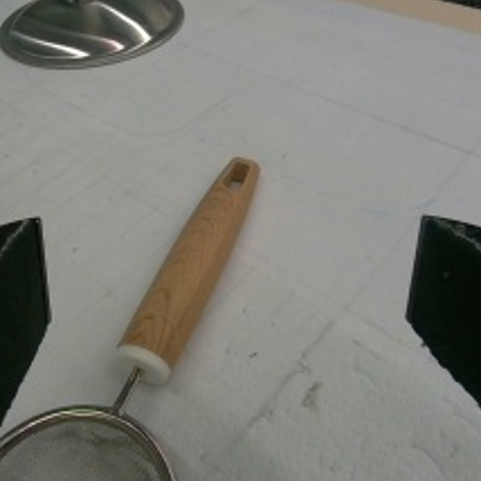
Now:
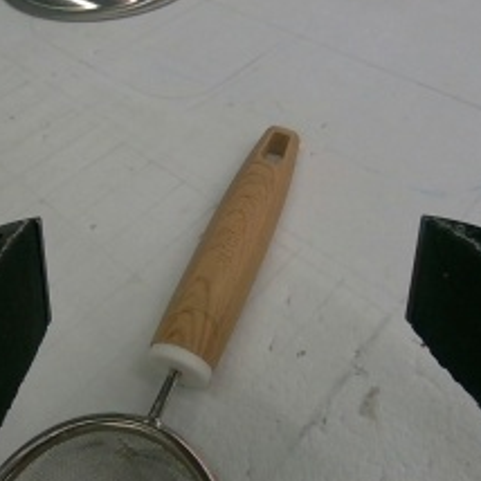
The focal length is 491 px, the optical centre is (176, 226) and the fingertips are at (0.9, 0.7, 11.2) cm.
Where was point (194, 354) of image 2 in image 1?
[154, 353]
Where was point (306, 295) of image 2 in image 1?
[261, 304]
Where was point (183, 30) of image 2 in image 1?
[162, 74]
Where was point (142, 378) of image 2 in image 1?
[111, 377]
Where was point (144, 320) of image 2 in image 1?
[116, 329]
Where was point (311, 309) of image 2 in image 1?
[264, 316]
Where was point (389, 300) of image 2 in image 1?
[335, 307]
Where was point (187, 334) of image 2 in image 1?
[148, 337]
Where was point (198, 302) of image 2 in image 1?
[159, 309]
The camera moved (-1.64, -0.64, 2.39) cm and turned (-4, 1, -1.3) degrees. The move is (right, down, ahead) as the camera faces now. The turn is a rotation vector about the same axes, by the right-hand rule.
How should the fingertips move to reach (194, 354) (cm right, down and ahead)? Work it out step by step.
Match in image 1: (154, 353)
Lens distortion: small
Corrected for the turn = (154, 353) rotated by (4, -1, 1.3) degrees = (143, 317)
Shift in x = 143 - 194 = -51 px
Pixels from centre = 143 - 176 = -33 px
Depth = (focal length · move right - pixels from centre · move ahead) / shift = (491 · (-1.64) - (-33) · 2.39) / (-51) = (-805.24 - (-78.87)) / (-51) = -726.37 / (-51) = 14.2 cm
Right of the camera = (x - centre x) · depth / focal length = (194 - 176) · 14.2 / 491 = 0.5 cm
Down from the camera = (y - centre y) · depth / focal length = (354 - 226) · 14.2 / 491 = 3.7 cm
Offset = (right, down, depth) - fingertips = (0.5, 3.7, 14.2) - (0.9, 0.7, 11.2) = (-0.4, 3.0, 3.0) cm
Between the fingers? no
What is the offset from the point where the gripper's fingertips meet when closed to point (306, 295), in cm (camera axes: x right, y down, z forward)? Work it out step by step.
Match in image 1: (261, 304)
Lens distortion: small
Corrected for the turn = (261, 304) rotated by (4, -1, 1.3) degrees = (250, 271)
Shift in x = 250 - 306 = -56 px
Pixels from centre = 250 - 176 = 74 px
Depth = (focal length · move right - pixels from centre · move ahead) / shift = (491 · (-1.64) - 74 · 2.39) / (-56) = (-805.24 - 176.86) / (-56) = -982.1 / (-56) = 17.5 cm
Right of the camera = (x - centre x) · depth / focal length = (306 - 176) · 17.5 / 491 = 4.6 cm
Down from the camera = (y - centre y) · depth / focal length = (295 - 226) · 17.5 / 491 = 2.5 cm
Offset = (right, down, depth) - fingertips = (4.6, 2.5, 17.5) - (0.9, 0.7, 11.2) = (3.7, 1.8, 6.3) cm
Between the fingers? no
